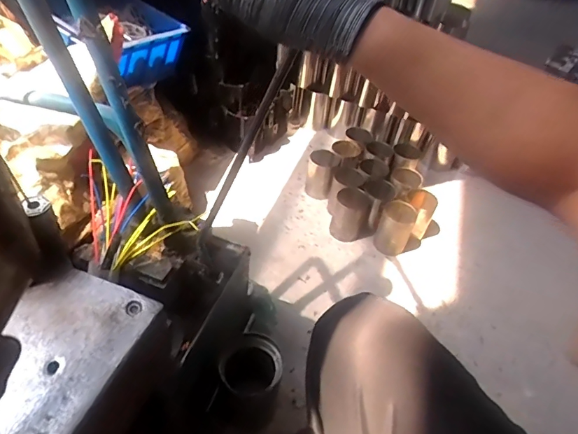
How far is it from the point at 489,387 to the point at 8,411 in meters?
0.93

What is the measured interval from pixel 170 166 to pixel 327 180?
489mm

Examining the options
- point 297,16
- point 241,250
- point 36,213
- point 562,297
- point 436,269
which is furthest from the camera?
point 436,269

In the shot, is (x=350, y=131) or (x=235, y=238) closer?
(x=235, y=238)

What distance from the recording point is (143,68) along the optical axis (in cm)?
118.4

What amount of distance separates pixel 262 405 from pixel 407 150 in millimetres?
973

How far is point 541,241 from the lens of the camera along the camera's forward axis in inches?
38.17

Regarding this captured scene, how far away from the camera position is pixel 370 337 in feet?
1.61

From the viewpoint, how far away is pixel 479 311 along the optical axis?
1.12 meters

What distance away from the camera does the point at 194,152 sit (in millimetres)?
1444

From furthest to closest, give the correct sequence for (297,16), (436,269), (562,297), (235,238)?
(436,269) > (235,238) > (562,297) > (297,16)

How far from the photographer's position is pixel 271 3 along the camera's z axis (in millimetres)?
356

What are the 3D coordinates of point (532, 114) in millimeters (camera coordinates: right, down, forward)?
(198, -83, 357)

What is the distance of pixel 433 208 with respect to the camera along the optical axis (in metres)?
1.28

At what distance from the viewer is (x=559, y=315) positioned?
101.5 cm

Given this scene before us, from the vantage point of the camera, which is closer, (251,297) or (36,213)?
(36,213)

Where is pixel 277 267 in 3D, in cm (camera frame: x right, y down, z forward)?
(-3.1, 13.6, 119.5)

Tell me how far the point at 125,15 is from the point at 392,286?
3.557 ft

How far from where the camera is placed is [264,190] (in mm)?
1549

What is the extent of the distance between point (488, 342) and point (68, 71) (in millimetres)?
1046

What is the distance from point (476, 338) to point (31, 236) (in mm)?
989

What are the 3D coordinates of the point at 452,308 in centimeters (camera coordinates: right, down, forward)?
(42.0, 23.5, 113.0)

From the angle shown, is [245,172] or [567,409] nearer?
[567,409]
